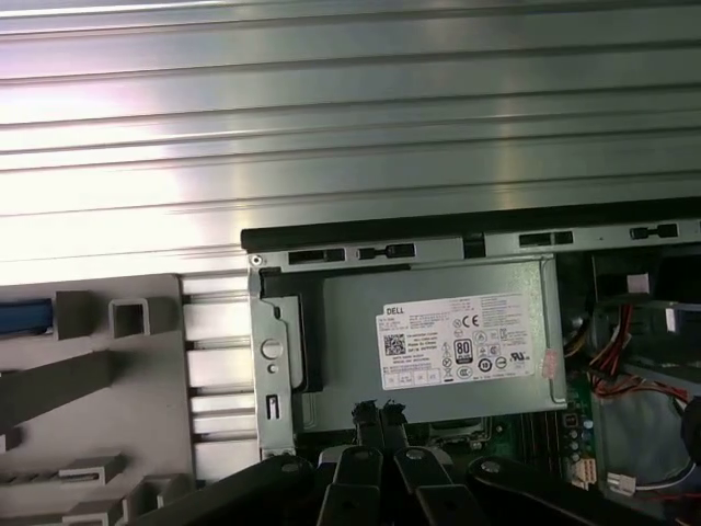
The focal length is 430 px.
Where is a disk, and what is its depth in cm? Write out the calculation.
Pixel: (23, 316)
Endpoints: (25, 301), (27, 336)
Size in pixels = √((27 - 25)² + (336 - 301)²) = 35 px
Real size ≈ 2.6 cm
Depth = focal length · real size / size in pixels = 430 · 2.6 / 35 = 31.9 cm
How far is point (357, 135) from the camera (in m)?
0.379
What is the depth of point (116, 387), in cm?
36.2
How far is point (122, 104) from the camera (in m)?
0.376
